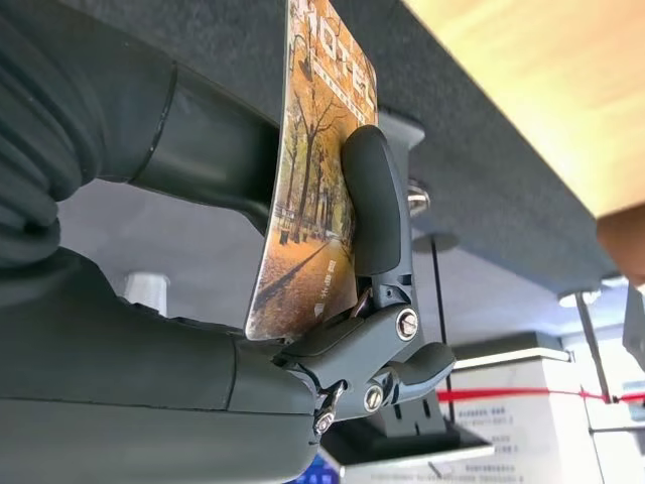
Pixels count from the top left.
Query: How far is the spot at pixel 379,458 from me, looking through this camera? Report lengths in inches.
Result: 33.9
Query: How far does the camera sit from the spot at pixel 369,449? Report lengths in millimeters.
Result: 887
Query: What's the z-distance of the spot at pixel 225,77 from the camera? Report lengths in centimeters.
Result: 121.4
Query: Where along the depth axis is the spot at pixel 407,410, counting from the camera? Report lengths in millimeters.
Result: 1011
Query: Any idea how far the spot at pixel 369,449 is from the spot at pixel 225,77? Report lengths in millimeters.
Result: 1006
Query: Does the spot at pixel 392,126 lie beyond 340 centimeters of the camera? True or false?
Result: false
